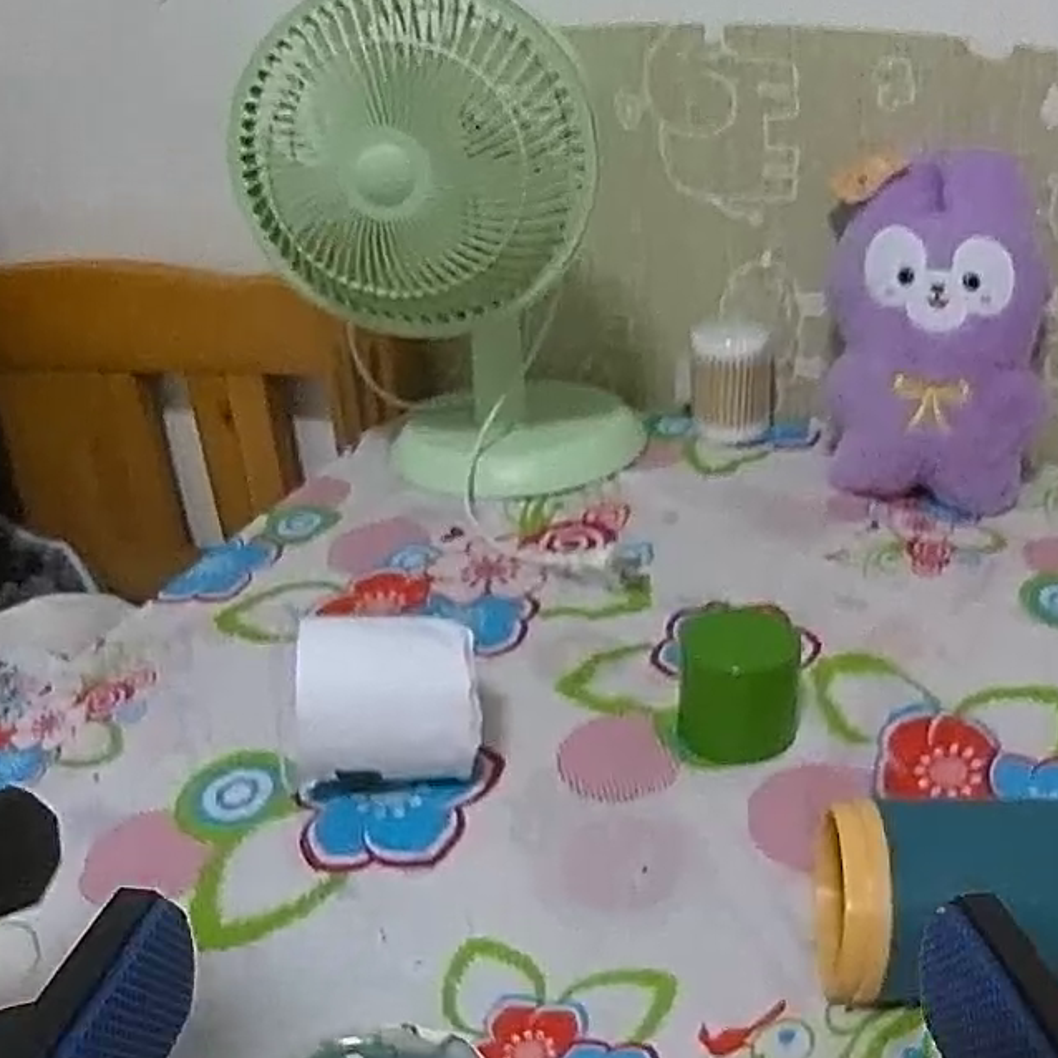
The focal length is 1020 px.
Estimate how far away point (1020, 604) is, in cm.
49.6
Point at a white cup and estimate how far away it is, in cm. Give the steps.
Location: (385, 700)
Edge pixels: (285, 709), (480, 693)
Span in the image = sqrt((480 - 285)^2 + (709 - 693)^2) = 196 px
True span: about 7.4 cm
Distance from the camera = focal length * true span / span in the image = 1020 * 7.4 / 196 = 38.5 cm
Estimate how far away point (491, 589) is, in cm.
54.1
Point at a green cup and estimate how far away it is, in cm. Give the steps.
Location: (738, 684)
Edge pixels: (738, 606), (738, 765)
Span in the image = 765 - 606 = 159 px
True span: about 6.6 cm
Distance from the camera = focal length * true span / span in the image = 1020 * 6.6 / 159 = 42.3 cm
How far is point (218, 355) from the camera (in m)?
0.834
